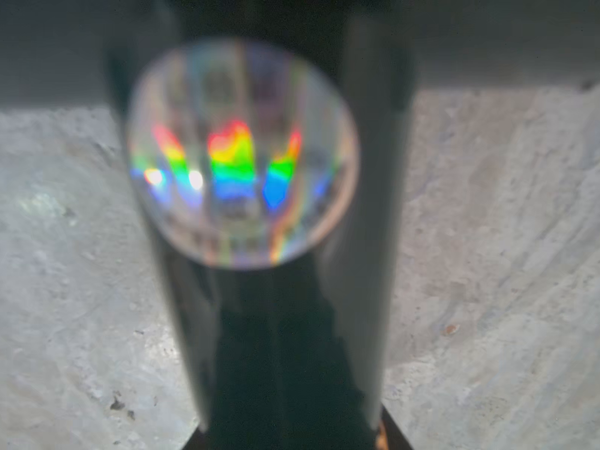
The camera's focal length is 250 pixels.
Camera distance of the spot at (479, 140)? Reply in plain English.
=> The distance from the camera to the spot at (479, 140) is 0.075 m.
When you look at this picture and think about how far things are from the camera, which would you say is nearer, the spot at (152, 388) or the spot at (461, 122)? Reply in plain English.
=> In this photo, of the spot at (152, 388) and the spot at (461, 122), the one closer to the camera is the spot at (461, 122).
i need the depth for the spot at (74, 313)
Reply in plain English.
=> The distance between the lens and the spot at (74, 313) is 0.083 m.
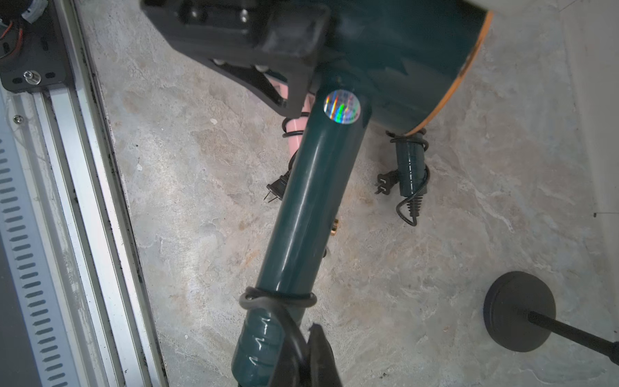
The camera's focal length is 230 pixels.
Camera distance of the spot at (473, 373)? Reply in plain English.
=> The distance from the camera to the spot at (473, 373) is 0.362 m.
When you look at this picture and think about how far things are from the camera, which would you say is nearer, the spot at (346, 94) or the spot at (190, 240)? Reply in plain English.
=> In this photo, of the spot at (346, 94) and the spot at (190, 240), the one closer to the camera is the spot at (346, 94).
i need the depth for the handle at pixel (314, 198)
Reply in plain English.
=> The distance between the lens and the handle at pixel (314, 198) is 0.128 m.
